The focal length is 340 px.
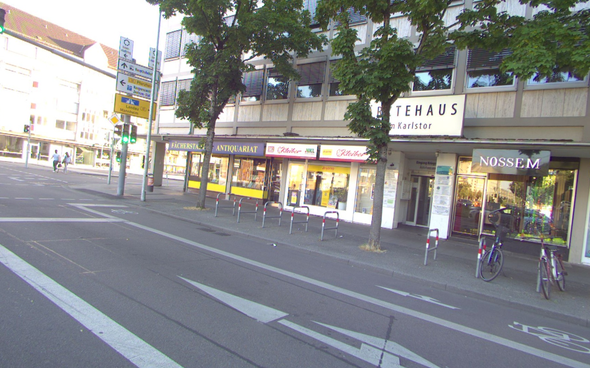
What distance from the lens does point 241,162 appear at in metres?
18.4

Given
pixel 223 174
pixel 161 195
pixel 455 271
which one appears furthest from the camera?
pixel 223 174

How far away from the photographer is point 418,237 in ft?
38.6

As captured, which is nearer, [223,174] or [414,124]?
[414,124]

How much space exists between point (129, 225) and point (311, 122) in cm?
925

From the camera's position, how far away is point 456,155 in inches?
474

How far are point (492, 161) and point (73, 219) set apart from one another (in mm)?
11546

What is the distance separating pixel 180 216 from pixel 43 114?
51.6 m

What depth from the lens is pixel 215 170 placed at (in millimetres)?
20040

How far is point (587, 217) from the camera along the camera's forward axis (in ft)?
32.9

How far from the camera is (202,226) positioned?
10165mm

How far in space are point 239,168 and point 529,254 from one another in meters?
13.3

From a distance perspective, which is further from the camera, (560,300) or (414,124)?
(414,124)

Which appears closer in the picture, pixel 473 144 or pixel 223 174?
pixel 473 144

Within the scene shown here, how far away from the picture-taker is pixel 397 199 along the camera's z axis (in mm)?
13234

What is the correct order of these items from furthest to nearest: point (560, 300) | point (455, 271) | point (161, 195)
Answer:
point (161, 195)
point (455, 271)
point (560, 300)

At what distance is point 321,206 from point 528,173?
306 inches

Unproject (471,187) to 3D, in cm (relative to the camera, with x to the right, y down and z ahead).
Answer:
(801, 18, 1569)

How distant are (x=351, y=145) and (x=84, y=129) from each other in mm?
55591

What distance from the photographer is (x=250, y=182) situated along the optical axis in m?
18.5

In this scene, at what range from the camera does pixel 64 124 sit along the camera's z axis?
171 feet

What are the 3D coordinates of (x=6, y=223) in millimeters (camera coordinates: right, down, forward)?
(-5893, 779, 6798)

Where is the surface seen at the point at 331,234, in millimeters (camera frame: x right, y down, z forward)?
(1158, 1541, 10731)
